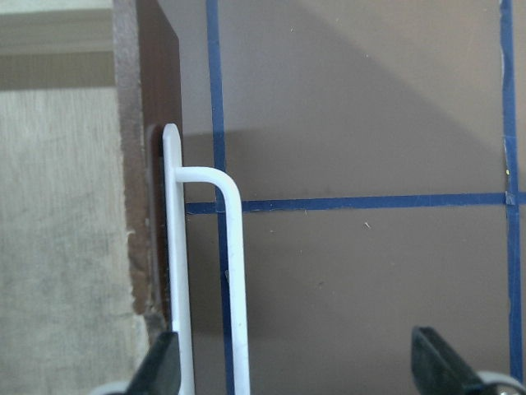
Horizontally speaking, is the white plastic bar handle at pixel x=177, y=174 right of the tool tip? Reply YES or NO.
NO
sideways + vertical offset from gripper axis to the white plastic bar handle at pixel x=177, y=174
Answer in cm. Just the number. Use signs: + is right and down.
(-5.2, -6.7)
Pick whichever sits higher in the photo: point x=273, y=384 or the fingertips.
the fingertips
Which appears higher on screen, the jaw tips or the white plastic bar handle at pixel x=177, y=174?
the white plastic bar handle at pixel x=177, y=174
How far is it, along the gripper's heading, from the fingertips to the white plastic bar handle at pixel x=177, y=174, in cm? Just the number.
2.3
